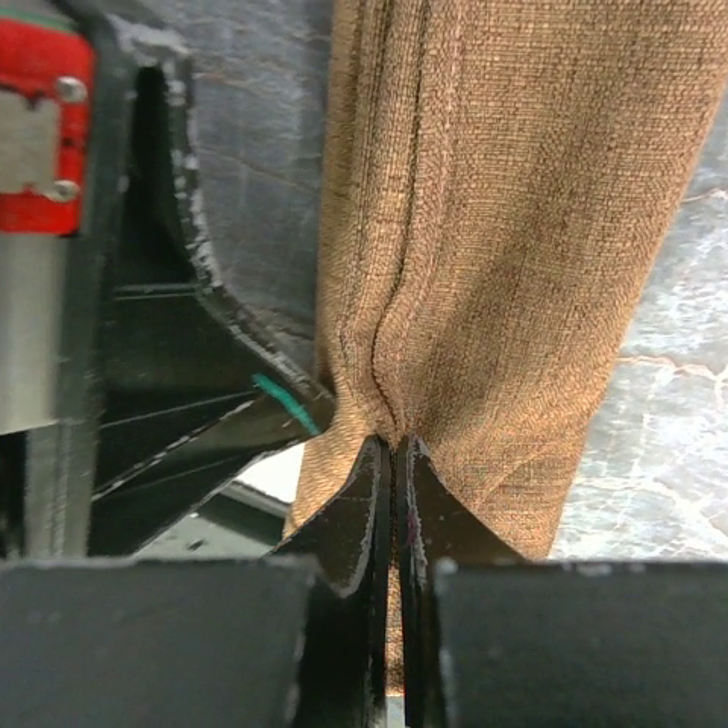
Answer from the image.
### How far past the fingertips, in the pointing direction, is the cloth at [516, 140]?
3.8 cm forward.

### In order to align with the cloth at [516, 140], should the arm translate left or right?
Right, judging by the image.

